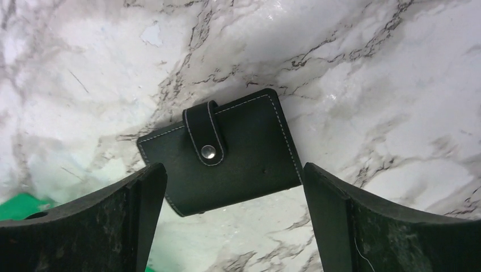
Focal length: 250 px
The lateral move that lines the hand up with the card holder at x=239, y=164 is 3mm to the right.
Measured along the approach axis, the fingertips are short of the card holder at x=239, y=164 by 16mm.
